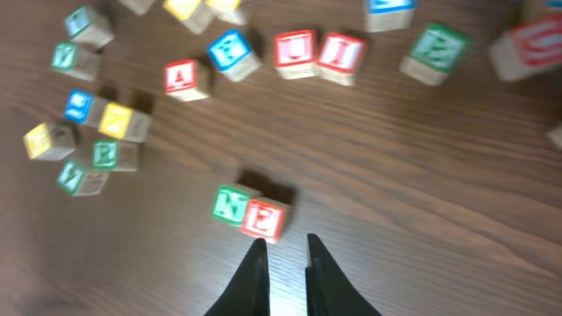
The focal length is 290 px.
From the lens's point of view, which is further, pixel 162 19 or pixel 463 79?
pixel 162 19

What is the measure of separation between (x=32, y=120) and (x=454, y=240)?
478 mm

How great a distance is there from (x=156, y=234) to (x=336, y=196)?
18.8 cm

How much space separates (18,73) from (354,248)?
0.46m

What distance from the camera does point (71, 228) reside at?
1.063 feet

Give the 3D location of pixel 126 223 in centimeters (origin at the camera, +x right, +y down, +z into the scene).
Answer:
(-16.3, 7.2, 30.5)

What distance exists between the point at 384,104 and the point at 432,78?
0.134 ft

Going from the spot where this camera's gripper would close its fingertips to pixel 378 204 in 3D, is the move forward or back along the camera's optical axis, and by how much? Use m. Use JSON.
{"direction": "forward", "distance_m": 0.145}

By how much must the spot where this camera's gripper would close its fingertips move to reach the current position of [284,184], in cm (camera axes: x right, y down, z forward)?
(0.6, -0.9, 16.7)

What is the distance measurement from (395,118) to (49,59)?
411mm

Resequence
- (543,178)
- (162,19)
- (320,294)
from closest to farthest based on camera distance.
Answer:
(320,294) → (543,178) → (162,19)

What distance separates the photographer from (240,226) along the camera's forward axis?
23.8 centimetres

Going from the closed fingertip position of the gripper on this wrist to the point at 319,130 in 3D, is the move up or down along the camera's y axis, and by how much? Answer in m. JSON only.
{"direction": "up", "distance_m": 0.058}

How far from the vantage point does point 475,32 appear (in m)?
0.23

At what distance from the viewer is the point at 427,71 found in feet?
0.71

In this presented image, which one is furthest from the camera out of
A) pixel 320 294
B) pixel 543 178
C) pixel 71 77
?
pixel 71 77

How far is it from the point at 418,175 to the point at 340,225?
0.08m

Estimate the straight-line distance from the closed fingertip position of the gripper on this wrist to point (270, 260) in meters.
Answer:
0.18

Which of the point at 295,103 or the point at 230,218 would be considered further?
the point at 295,103

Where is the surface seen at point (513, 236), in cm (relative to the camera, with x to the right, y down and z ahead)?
(17.7, 6.0, 21.2)

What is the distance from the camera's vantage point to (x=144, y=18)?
319 millimetres

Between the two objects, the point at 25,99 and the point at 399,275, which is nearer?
the point at 399,275

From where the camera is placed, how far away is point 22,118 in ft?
1.17

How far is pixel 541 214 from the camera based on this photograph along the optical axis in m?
0.21

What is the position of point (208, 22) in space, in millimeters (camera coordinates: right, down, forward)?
(-72, -139, 294)

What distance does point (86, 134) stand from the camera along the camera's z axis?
1.075 feet

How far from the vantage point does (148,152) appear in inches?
11.96
